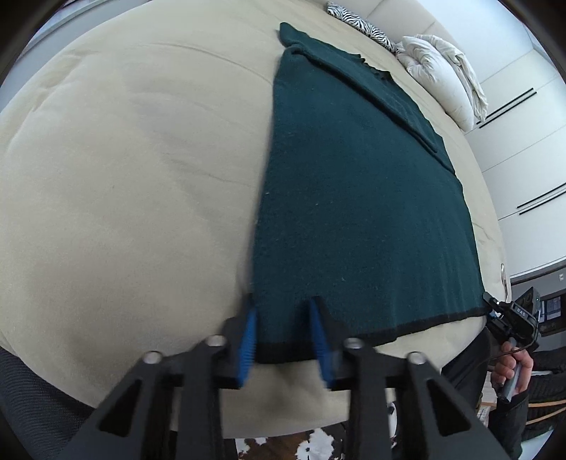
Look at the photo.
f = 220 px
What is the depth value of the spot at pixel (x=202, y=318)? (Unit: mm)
99

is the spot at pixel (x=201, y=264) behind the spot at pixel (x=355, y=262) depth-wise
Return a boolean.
false

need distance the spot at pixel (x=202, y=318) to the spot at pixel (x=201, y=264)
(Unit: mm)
28

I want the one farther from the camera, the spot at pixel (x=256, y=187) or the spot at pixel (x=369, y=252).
spot at pixel (x=369, y=252)

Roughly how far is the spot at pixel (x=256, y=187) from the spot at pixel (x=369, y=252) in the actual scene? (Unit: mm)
99

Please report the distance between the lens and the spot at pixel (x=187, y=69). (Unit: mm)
128

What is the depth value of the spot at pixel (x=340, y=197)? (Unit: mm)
164

